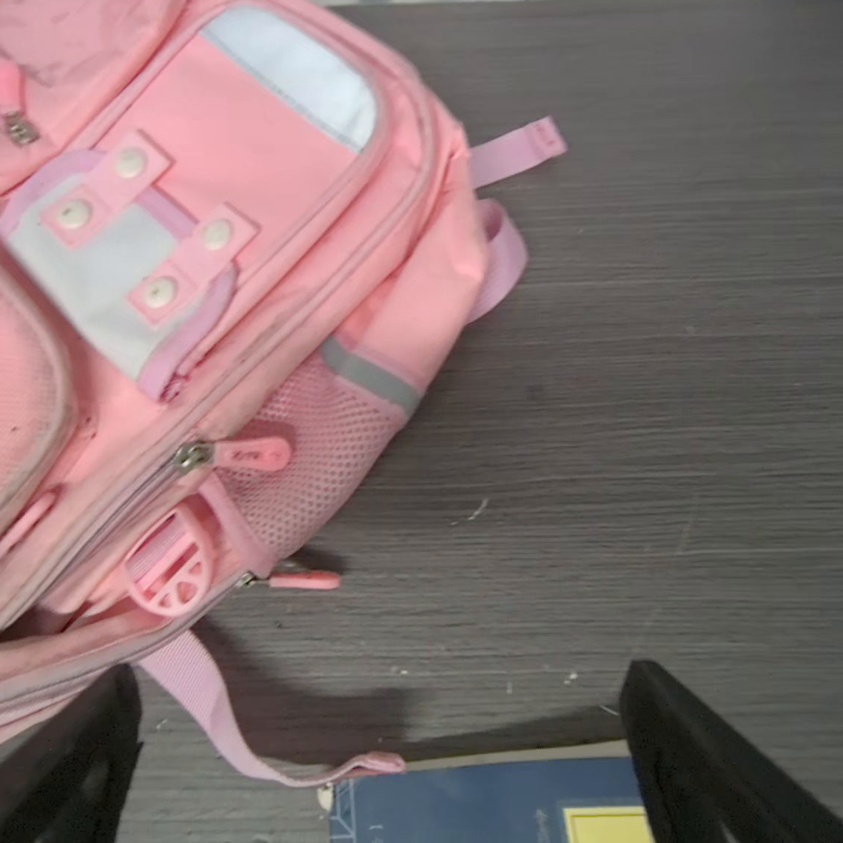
- Distance the end effector must still advance to come level with the bag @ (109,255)? Tell me briefly.
- 15.4 cm.
- The pink strap @ (183,668): nearer than 6.5 cm to the end effector's fingertips? Answer yes or no.
- no
- Forward gap along the tool axis between gripper tips and the blue book? Tell me briefly.
- 4.2 cm forward.
- Where does the bag sit laterally compared with the fingertips? Tell me briefly.
- I'd say 11.6 cm to the left.
